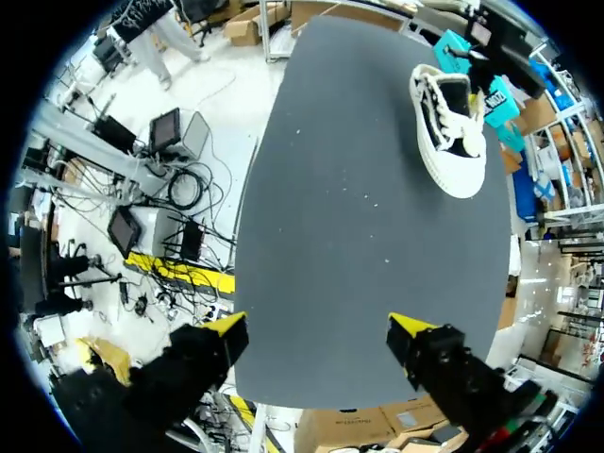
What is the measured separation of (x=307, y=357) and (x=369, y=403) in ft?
0.65

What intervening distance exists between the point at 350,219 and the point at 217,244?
0.85m

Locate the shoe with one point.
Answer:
[450, 122]

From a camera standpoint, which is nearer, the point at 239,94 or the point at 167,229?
the point at 167,229

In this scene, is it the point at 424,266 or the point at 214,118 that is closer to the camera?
the point at 424,266

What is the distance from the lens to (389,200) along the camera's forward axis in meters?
0.33

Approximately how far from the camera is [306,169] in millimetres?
316

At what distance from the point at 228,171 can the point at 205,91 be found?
2.992 feet

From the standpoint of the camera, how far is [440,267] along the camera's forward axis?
33.1 cm

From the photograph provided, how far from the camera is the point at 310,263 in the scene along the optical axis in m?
0.31

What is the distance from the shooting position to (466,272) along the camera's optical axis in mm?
339

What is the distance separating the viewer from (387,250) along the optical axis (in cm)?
32.2

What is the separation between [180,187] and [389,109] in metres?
1.08

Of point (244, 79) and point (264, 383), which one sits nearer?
point (264, 383)

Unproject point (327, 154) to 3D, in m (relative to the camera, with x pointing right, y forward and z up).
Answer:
(0.023, 0.320, 0.151)

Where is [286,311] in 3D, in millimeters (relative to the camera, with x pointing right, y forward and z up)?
(-46, 302, -114)

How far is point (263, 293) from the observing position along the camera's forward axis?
30.1cm

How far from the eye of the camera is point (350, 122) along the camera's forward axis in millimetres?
328
